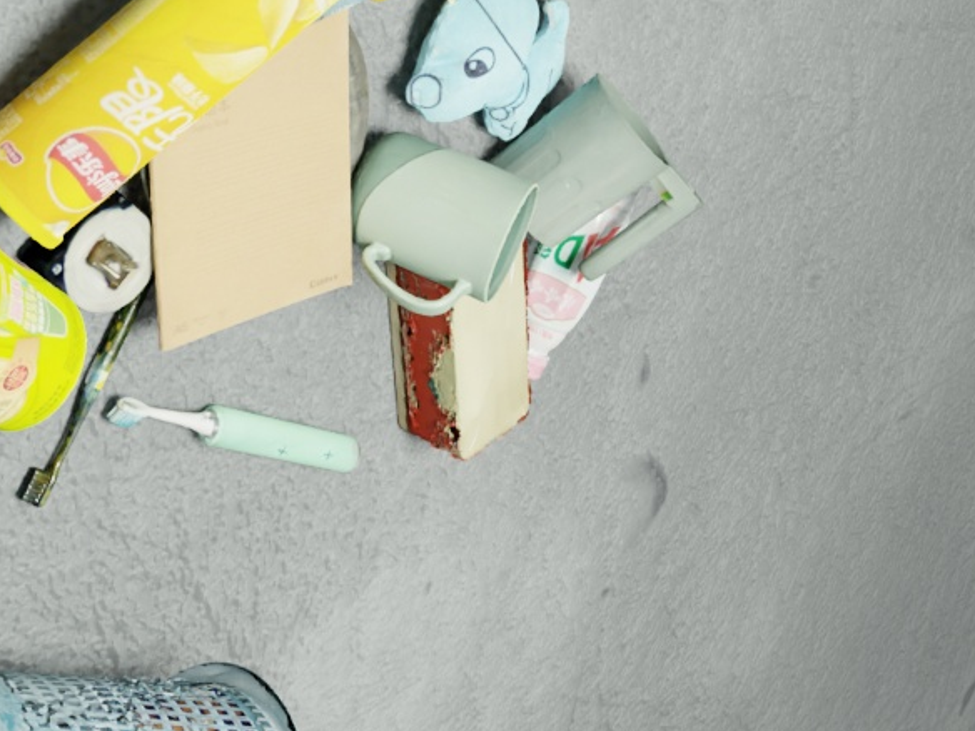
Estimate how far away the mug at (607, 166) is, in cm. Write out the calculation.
Edges: (539, 118), (639, 250)
Real size across the view ~ 11.7 cm
Size in the image = sqrt((639 - 539)**2 + (250 - 118)**2) = 166 px
Focal length ~ 1530 px
Distance = focal length * real size / size in the image = 1530 * 11.7 / 166 = 107.8 cm
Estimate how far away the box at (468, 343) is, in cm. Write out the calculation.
Edges: (524, 245), (455, 458)
Real size across the view ~ 15.9 cm
Size in the image = sqrt((524 - 455)**2 + (458 - 245)**2) = 224 px
Distance = focal length * real size / size in the image = 1530 * 15.9 / 224 = 108.6 cm
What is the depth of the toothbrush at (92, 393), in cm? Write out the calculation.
Edges: (149, 281), (33, 507)
Real size across the view ~ 14.7 cm
Size in the image = sqrt((149 - 33)**2 + (507 - 281)**2) = 254 px
Distance = focal length * real size / size in the image = 1530 * 14.7 / 254 = 88.5 cm
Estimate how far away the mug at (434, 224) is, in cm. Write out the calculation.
Edges: (352, 193), (520, 254)
Real size across the view ~ 11.4 cm
Size in the image = sqrt((520 - 352)**2 + (254 - 193)**2) = 179 px
Distance = focal length * real size / size in the image = 1530 * 11.4 / 179 = 97.4 cm
